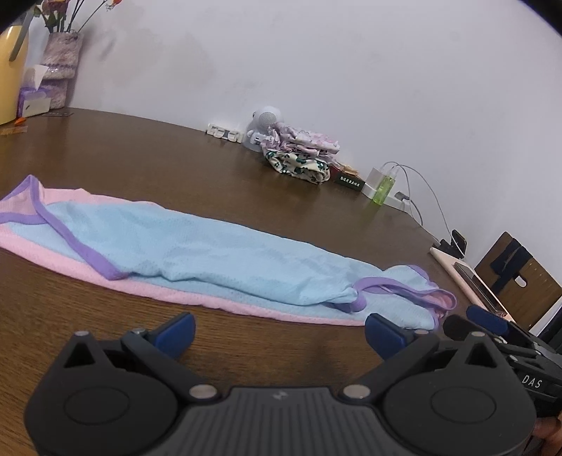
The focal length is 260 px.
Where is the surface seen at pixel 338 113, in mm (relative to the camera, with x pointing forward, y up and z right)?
(694, 423, 173)

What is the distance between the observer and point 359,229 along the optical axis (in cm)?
46.1

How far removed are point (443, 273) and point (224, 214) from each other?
1.500 ft

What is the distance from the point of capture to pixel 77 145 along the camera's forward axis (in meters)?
0.313

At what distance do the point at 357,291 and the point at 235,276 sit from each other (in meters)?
0.114

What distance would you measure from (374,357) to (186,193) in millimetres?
285

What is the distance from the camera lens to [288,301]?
0.685 ft

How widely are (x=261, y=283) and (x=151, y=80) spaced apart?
0.715m

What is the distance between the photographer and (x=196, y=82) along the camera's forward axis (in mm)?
585

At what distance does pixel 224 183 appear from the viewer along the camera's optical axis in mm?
390

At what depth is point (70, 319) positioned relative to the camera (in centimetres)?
12.0

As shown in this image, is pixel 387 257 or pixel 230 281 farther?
pixel 387 257

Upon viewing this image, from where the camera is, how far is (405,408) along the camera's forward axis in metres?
0.049

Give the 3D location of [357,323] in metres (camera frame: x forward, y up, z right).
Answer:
(0.230, -0.065, 0.070)

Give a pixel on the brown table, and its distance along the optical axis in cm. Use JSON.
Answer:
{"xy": [168, 161], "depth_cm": 38.2}

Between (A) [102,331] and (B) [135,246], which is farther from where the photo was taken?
(B) [135,246]

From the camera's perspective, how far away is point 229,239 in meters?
0.237

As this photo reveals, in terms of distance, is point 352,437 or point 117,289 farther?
point 117,289
